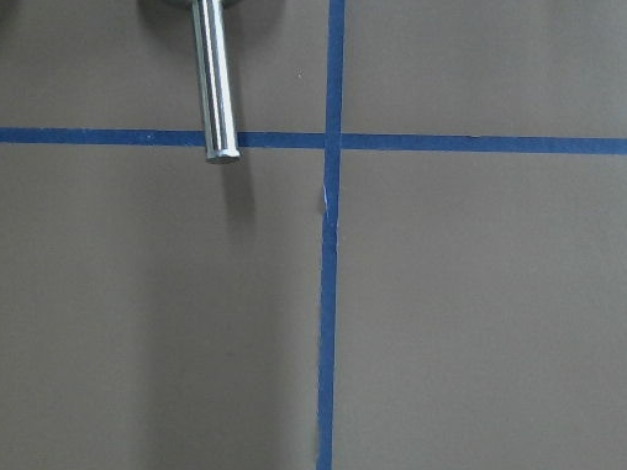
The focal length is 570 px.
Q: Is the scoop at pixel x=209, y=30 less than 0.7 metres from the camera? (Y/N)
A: Y
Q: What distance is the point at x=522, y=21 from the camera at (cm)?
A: 35.1 centimetres
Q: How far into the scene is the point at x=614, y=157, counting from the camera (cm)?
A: 35.0 centimetres
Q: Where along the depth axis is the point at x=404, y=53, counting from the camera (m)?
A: 0.358 metres
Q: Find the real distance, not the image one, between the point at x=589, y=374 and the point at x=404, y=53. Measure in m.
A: 0.235 metres
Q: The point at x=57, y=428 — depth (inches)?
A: 15.2 inches
